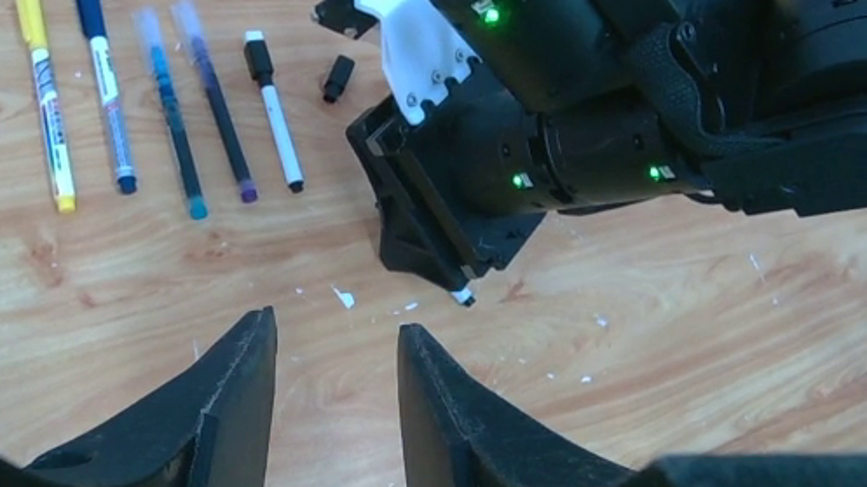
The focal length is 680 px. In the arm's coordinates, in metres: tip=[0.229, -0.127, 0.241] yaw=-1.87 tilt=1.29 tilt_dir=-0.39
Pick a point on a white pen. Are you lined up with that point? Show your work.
White pen: at (259, 61)
Spot straight below the gripper: (209, 444)
Offset right in the image ≈ 0.008 m
Offset up in the image ≈ 0.233 m
Image right, in the arm's axes = (cos(yaw), sin(yaw)) = (cos(-1.87), sin(-1.87)) = (-0.295, -0.956)
Image up, in the arm's axes = (-sin(yaw), cos(yaw)) = (0.956, -0.295)
Move = offset right × image right + offset up × image up = 0.008 × (-0.295, -0.956) + 0.233 × (0.956, -0.295) = (0.220, -0.076) m
New position = tip + move = (0.229, -0.127) + (0.220, -0.076) = (0.449, -0.203) m
Distance to move = √(0.220² + (-0.076)²) = 0.233 m
Lined up (within 0.02 m)? 0.233 ≥ 0.02, so no
